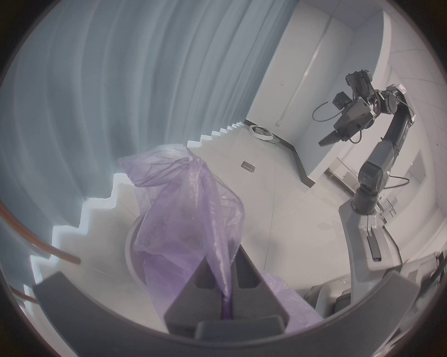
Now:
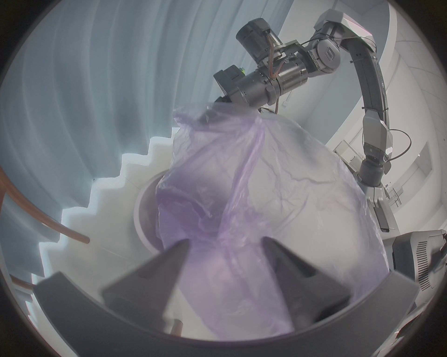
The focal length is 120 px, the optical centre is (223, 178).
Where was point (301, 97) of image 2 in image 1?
[294, 116]
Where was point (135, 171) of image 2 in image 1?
[127, 193]
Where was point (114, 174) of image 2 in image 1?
[105, 196]
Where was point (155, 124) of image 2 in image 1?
[149, 145]
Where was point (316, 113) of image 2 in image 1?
[309, 131]
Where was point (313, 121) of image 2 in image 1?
[306, 140]
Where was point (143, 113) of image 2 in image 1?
[136, 135]
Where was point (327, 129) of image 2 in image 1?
[320, 148]
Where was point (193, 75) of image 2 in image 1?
[189, 96]
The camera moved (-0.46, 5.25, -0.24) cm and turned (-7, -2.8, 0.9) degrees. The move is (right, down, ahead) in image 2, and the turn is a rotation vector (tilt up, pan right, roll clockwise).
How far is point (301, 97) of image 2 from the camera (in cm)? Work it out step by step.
Same point in image 1: (294, 116)
Lens distortion: too large to triangulate
Estimated depth: about 152.4 cm
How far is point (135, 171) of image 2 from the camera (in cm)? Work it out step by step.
Same point in image 1: (127, 193)
Lens distortion: too large to triangulate
Estimated depth: about 53.4 cm
